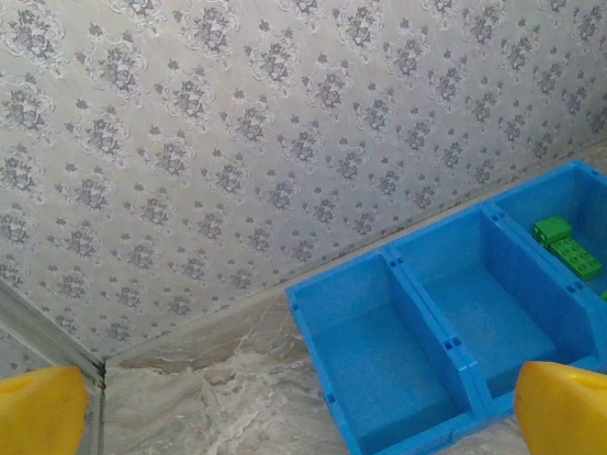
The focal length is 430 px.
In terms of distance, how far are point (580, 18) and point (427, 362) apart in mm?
544

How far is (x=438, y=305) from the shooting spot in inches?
25.14

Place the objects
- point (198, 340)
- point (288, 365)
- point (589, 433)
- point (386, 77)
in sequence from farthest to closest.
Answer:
point (198, 340) → point (288, 365) → point (386, 77) → point (589, 433)

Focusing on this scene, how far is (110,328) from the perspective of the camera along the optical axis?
0.72m

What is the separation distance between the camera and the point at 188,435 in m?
0.61

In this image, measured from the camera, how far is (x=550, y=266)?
1.682ft

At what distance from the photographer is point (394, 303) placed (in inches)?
25.58

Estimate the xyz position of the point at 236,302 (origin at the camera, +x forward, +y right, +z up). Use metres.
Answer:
(0.760, -0.119, -0.132)

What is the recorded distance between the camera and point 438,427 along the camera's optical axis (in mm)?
478

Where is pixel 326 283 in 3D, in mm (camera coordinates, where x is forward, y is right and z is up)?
(601, 32, -78)

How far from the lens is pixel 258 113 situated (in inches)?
22.47

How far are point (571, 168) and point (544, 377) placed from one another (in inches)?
24.89

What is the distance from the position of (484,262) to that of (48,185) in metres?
0.62

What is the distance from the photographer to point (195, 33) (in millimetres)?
487

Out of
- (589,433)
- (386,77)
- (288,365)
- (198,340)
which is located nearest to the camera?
(589,433)

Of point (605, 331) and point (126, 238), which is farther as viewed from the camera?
point (126, 238)

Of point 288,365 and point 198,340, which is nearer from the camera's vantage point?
point 288,365

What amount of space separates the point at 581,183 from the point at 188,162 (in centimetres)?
55.0

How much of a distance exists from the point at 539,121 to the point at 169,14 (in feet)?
2.00

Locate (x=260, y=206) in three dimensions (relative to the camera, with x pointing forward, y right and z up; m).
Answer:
(0.664, -0.066, 0.032)

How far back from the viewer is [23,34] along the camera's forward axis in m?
0.43

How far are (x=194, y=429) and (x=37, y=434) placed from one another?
23.59 inches

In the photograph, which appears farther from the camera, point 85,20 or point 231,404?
point 231,404
